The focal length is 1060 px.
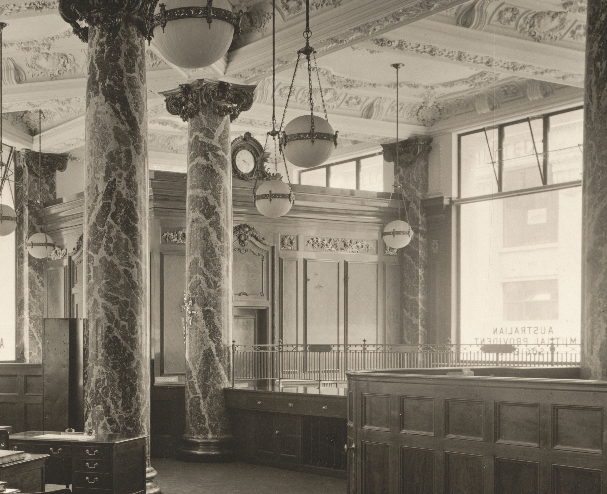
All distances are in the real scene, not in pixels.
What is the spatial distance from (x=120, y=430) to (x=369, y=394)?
3420 millimetres

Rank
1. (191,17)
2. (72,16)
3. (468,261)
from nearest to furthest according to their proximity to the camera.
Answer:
1. (191,17)
2. (72,16)
3. (468,261)

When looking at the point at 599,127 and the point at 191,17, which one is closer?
the point at 191,17

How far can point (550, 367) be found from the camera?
1068 centimetres

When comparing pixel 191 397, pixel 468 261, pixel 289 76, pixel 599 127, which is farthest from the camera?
pixel 468 261

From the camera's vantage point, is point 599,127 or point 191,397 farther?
point 191,397

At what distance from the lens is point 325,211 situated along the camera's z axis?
1808 cm

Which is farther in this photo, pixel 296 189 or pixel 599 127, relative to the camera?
pixel 296 189

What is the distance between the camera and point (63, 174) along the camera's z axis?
69.8 ft

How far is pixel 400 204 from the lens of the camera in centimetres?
1940

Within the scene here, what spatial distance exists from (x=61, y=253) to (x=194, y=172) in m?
3.12

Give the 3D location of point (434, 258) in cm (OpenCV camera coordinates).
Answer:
(225, 20, 1935)

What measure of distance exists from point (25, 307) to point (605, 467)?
49.8 ft

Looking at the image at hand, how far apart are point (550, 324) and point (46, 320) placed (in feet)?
31.5

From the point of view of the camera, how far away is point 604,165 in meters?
8.83

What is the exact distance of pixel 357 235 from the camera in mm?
18680

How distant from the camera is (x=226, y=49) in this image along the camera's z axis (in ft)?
19.3

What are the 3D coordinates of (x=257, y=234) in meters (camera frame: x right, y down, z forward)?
(-0.77, -0.20, 17.14)

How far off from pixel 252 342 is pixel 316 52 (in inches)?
255

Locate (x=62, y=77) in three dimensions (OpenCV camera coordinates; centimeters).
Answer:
(-364, -257, 1568)

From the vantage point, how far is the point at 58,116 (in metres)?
18.9

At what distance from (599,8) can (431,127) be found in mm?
10761

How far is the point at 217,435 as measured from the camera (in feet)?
45.2
